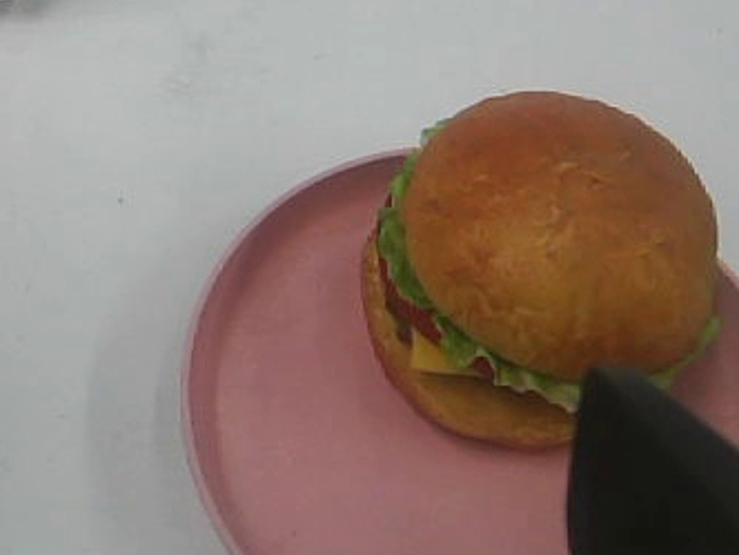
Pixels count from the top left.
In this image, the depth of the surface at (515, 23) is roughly 52.1 centimetres.
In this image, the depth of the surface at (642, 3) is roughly 53.5 centimetres.
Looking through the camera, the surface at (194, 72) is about 48.8 centimetres away.
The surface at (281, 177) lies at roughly 45.3 centimetres from the camera.
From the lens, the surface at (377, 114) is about 47.9 centimetres away.
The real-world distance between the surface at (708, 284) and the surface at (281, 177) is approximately 18.3 centimetres.
